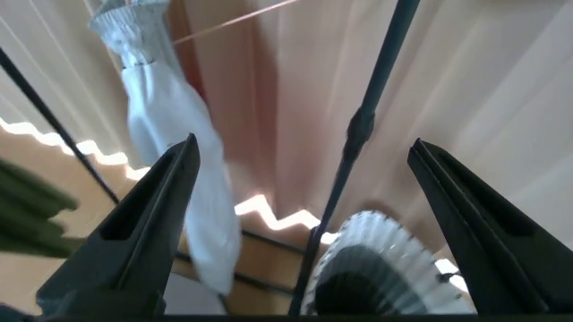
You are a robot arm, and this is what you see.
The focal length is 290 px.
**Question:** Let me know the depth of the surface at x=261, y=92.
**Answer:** 64.4 centimetres

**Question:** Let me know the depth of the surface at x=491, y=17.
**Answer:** 41.5 centimetres

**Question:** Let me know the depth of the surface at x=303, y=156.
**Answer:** 80.0 centimetres

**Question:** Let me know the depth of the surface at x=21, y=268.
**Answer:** 98.2 centimetres

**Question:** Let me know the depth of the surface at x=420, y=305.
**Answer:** 73.0 centimetres

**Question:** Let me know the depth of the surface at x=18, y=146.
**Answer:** 123.0 centimetres

